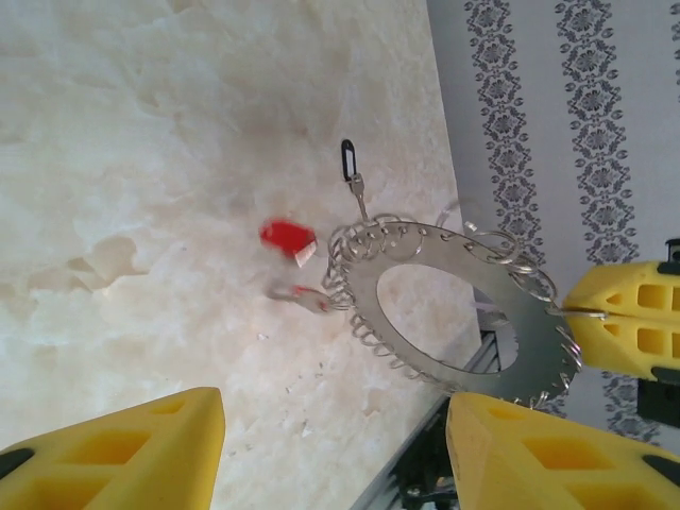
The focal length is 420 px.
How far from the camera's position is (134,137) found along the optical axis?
0.851 ft

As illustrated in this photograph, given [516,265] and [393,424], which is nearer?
[516,265]

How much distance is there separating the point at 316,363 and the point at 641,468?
0.328 m

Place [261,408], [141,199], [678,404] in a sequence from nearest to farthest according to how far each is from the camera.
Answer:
[678,404]
[141,199]
[261,408]

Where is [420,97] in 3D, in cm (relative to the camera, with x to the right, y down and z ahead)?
(12.9, -23.8, 61.4)

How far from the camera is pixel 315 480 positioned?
362 millimetres

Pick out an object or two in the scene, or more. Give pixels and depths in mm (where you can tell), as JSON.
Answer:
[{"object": "keys", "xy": [285, 236], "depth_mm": 358}, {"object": "keyring", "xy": [364, 278]}, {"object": "small black clip", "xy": [347, 159], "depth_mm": 445}]

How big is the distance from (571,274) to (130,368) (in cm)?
69.0

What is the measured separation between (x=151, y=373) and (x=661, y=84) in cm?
73.8

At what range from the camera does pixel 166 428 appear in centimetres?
7.2

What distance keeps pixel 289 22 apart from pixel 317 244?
211 mm

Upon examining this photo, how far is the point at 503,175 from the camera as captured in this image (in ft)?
2.394

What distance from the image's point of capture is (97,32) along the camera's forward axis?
0.246m

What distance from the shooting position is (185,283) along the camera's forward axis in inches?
11.00

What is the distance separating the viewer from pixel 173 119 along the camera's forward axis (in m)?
0.283

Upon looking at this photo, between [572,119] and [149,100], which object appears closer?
[149,100]

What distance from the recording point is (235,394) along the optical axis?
0.993 ft

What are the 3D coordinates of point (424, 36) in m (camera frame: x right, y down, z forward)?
(0.144, -0.348, 0.651)
